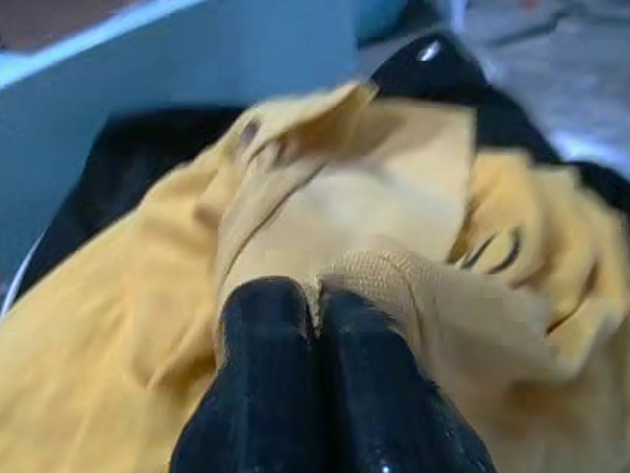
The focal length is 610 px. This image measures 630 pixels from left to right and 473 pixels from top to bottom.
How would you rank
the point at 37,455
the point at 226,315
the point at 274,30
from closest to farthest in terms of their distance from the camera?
the point at 226,315
the point at 37,455
the point at 274,30

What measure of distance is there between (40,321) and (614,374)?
0.240 meters

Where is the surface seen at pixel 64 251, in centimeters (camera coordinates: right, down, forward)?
(-14.1, 0.8, 32.9)

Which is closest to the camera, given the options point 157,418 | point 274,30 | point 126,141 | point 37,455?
point 157,418

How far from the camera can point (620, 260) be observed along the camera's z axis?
0.810ft

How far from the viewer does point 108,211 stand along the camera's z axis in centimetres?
34.4

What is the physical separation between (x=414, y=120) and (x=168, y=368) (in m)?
0.157

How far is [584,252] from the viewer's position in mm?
241

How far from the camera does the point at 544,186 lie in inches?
10.25

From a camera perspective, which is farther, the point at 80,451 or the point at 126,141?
the point at 126,141

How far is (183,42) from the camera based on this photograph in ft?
1.450

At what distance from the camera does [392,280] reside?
10.8 centimetres

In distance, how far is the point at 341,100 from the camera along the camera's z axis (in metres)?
0.251

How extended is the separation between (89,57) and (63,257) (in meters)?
0.157

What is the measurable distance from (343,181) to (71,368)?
136 mm

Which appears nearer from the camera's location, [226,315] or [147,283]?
[226,315]

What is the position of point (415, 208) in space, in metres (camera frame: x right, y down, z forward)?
(0.040, -0.011, 0.245)

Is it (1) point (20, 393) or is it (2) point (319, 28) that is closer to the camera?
(1) point (20, 393)

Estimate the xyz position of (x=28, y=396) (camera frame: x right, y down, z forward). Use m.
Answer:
(-0.121, 0.068, 0.243)

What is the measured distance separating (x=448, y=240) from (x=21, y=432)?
19.1 centimetres

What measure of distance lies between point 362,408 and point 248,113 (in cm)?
21.1

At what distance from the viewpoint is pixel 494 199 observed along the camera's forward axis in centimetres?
25.3

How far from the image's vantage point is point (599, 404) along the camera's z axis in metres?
0.217
